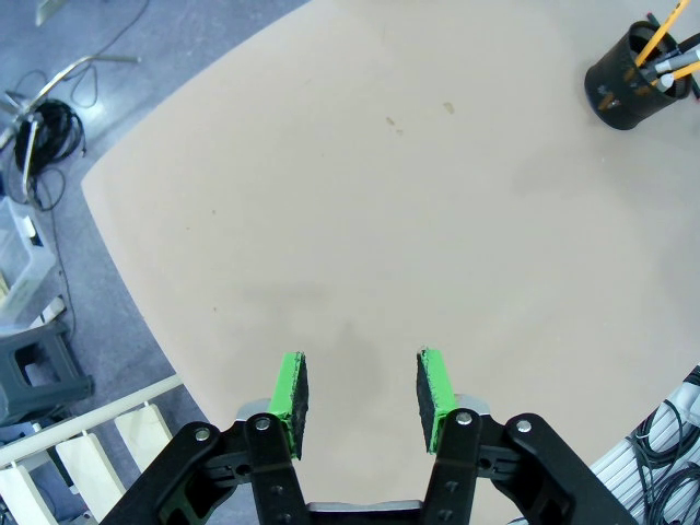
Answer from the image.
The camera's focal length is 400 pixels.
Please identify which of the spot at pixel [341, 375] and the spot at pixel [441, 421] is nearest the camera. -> spot at pixel [441, 421]
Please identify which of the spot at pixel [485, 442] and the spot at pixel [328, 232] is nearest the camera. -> spot at pixel [485, 442]
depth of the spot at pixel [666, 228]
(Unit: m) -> 0.33
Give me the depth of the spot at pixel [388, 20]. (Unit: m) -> 0.35
